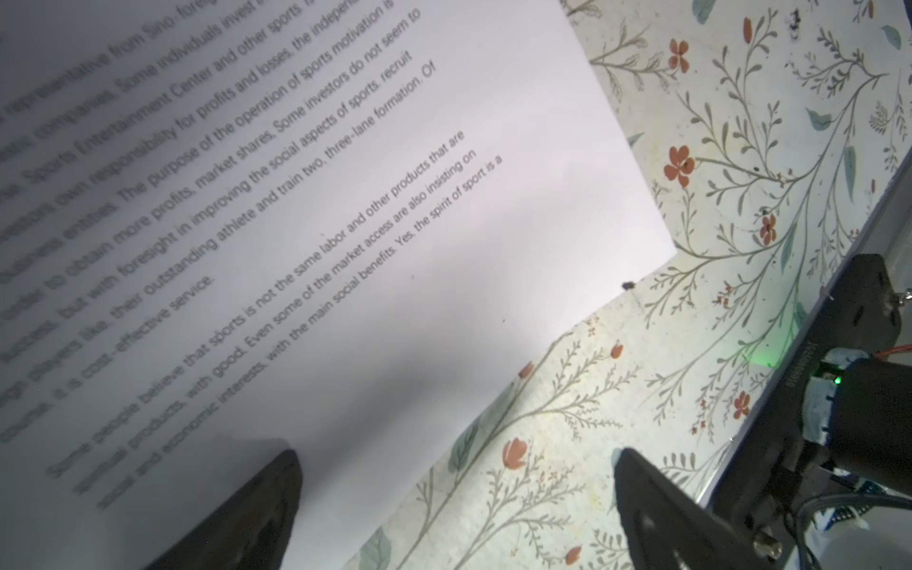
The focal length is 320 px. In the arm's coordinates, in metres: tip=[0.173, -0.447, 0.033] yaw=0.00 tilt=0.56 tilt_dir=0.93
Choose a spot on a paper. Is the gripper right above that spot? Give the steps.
Paper: pixel (324, 203)
Where the gripper would land: (432, 438)
Gap right in the image ≈ -0.035 m
Gap up in the image ≈ 0.074 m
Image right, in the arm's axes = (cos(yaw), sin(yaw)) = (cos(0.00), sin(0.00)) = (1.000, 0.000)
Image up, in the arm's axes = (-sin(yaw), cos(yaw)) = (0.000, 1.000)
Move = gap right × image right + gap up × image up = -0.035 × (1.000, 0.000) + 0.074 × (0.000, 1.000) = (-0.035, 0.074) m
Target = tip + move = (0.173, -0.447) + (-0.035, 0.074) = (0.138, -0.373) m
Length of the move = √((-0.035)² + 0.074²) = 0.082 m
Lined up (within 0.02 m)? 0.082 ≥ 0.02, so no
